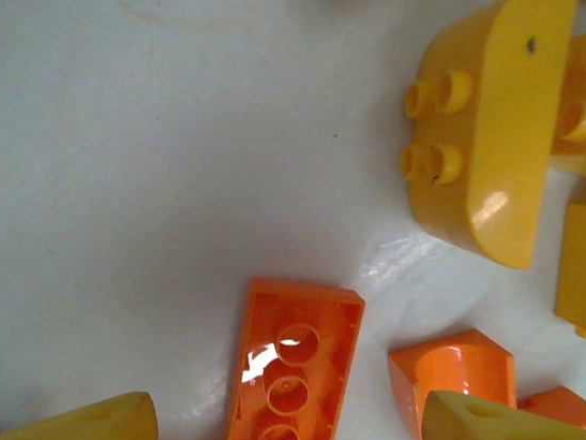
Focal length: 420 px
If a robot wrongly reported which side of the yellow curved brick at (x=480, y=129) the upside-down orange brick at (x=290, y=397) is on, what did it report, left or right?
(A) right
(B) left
A
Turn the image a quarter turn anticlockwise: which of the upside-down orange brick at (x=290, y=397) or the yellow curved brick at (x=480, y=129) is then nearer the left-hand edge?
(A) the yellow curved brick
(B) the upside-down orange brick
A
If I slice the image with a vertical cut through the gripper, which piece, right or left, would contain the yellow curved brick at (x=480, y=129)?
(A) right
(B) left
A
